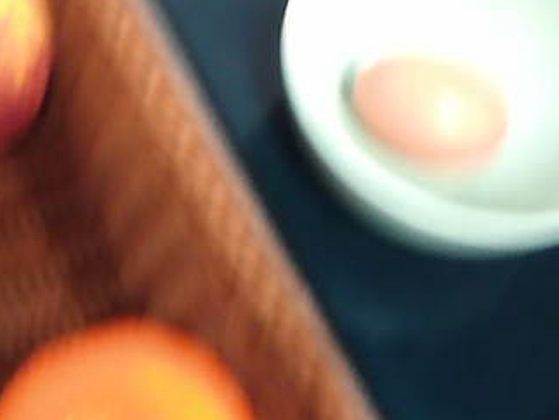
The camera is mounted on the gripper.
Guess how far the blurred egg near (x=427, y=110) is from the lens.
(A) 32.3 cm (B) 52.5 cm
(A) 32.3 cm
In this picture, how far from the camera is the basket near (x=162, y=202)?
(A) 11.2 cm (B) 25.4 cm (C) 16.9 cm
(B) 25.4 cm
Find the distance between the surface at (x=82, y=249) and the camera.
(A) 15.0 cm (B) 28.1 cm
(B) 28.1 cm
Need depth of the surface at (x=537, y=292) from the camera.
(A) 15.6 cm (B) 31.3 cm (C) 7.8 cm
(B) 31.3 cm
I want the one farther from the camera, the surface at (x=203, y=179) or the surface at (x=480, y=61).
(A) the surface at (x=480, y=61) (B) the surface at (x=203, y=179)
(A) the surface at (x=480, y=61)
